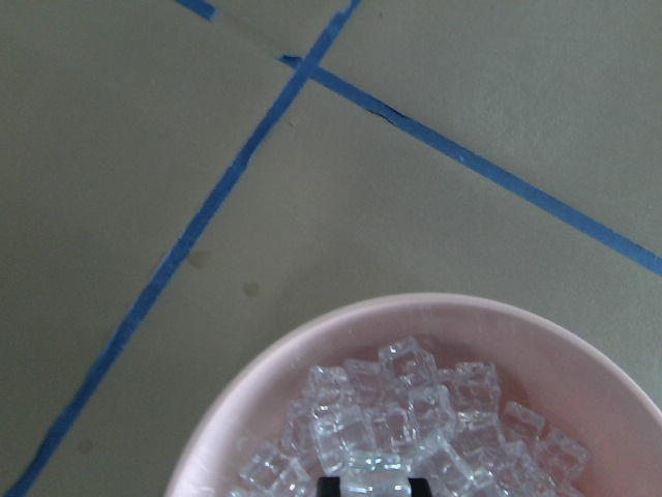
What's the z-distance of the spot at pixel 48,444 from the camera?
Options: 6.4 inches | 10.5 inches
10.5 inches
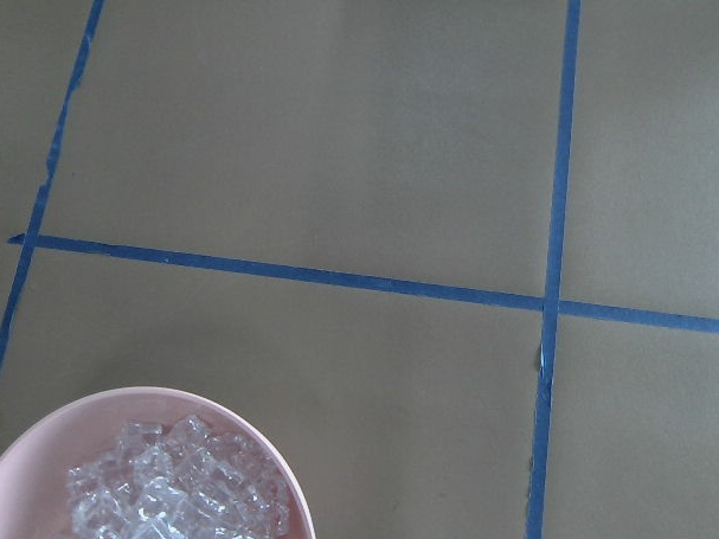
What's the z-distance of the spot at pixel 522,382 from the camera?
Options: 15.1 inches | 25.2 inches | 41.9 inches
15.1 inches
